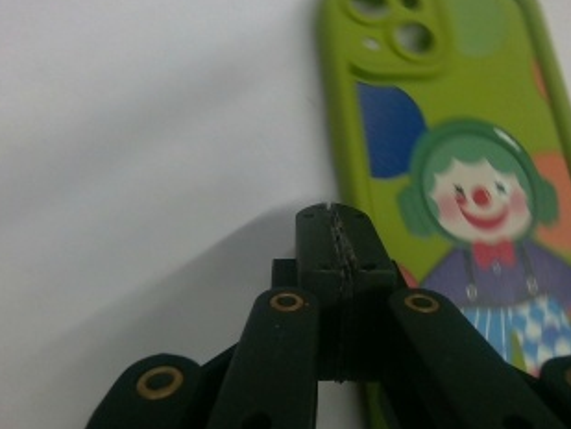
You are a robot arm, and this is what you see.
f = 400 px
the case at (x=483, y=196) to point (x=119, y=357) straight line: 11.1 cm.
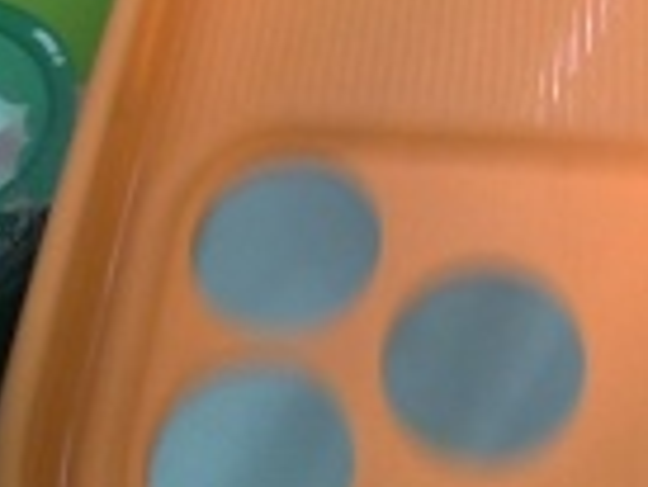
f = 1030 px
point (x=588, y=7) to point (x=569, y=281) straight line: 2.8 cm.
